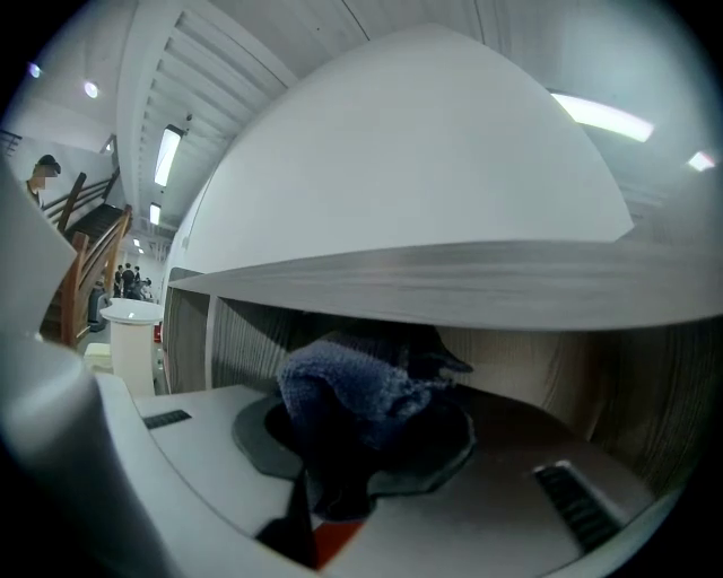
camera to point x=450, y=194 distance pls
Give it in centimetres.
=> 15.7 cm.
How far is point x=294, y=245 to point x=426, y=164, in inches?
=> 8.6 in.
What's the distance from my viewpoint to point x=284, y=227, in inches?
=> 11.2 in.
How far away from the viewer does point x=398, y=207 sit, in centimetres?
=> 18.4 cm.
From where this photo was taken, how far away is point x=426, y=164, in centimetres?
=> 17.6 cm.
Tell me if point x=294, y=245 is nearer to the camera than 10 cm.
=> No.
